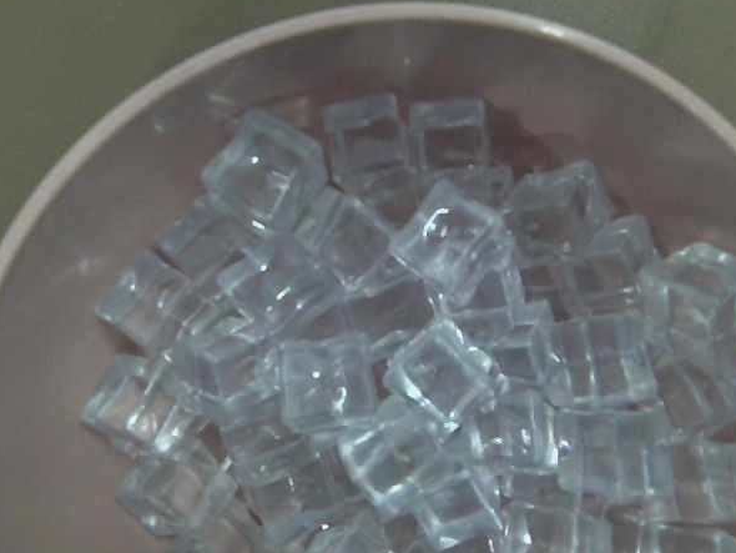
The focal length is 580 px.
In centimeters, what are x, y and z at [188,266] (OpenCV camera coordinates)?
(-5.0, -0.3, 16.3)

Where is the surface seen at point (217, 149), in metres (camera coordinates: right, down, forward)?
(-0.038, -0.032, 0.147)

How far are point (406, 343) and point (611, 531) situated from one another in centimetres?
8.0

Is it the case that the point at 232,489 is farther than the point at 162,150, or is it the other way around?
the point at 232,489

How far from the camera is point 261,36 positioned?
116 millimetres

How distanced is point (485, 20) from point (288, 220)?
68mm

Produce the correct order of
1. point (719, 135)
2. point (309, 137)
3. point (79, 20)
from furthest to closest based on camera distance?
point (79, 20) > point (309, 137) > point (719, 135)

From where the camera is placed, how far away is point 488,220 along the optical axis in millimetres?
154

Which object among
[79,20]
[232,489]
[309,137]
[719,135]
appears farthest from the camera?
[79,20]

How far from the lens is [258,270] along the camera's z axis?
158mm

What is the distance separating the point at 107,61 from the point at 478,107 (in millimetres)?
142

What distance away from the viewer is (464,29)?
0.12m

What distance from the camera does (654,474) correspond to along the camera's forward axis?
153 millimetres

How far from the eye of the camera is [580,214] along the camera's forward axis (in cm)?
15.6

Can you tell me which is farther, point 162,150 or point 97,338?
point 97,338

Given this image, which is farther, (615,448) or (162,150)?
(615,448)

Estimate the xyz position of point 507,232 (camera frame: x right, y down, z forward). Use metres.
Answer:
(0.038, -0.012, 0.157)

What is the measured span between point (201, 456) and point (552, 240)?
4.64 inches

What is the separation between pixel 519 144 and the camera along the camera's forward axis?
0.16 metres

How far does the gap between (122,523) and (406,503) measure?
8.1cm

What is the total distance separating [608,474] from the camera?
15.6 cm

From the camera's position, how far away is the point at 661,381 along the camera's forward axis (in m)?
0.16

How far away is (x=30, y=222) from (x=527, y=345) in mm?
124
